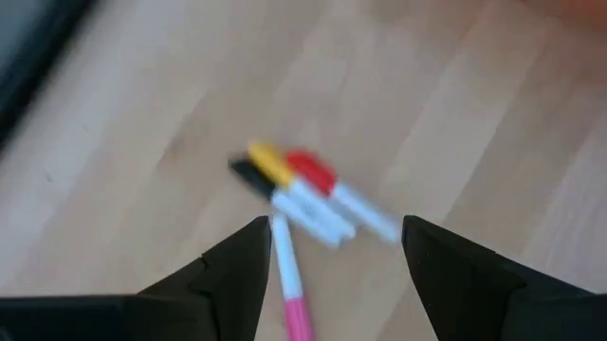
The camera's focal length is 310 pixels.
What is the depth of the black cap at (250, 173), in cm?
21.1
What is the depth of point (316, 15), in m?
0.22
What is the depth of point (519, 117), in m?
0.19
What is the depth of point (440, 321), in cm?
8.3
